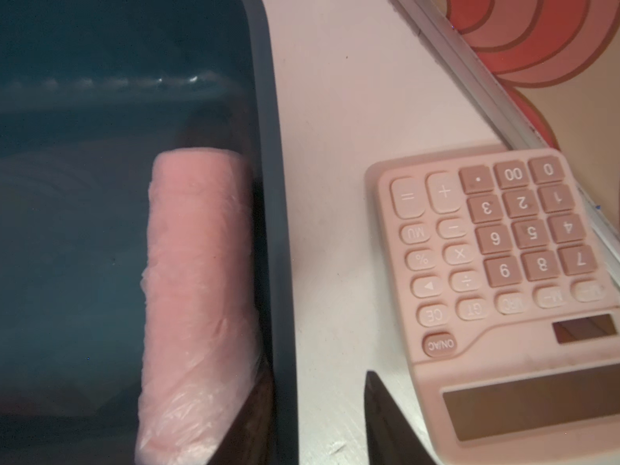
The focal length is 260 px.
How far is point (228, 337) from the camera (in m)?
0.11
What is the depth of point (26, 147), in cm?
16.2
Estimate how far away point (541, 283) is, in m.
0.14
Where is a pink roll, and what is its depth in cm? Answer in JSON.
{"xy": [202, 353], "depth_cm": 10.5}
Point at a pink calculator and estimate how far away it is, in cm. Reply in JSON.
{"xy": [538, 382], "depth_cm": 13.2}
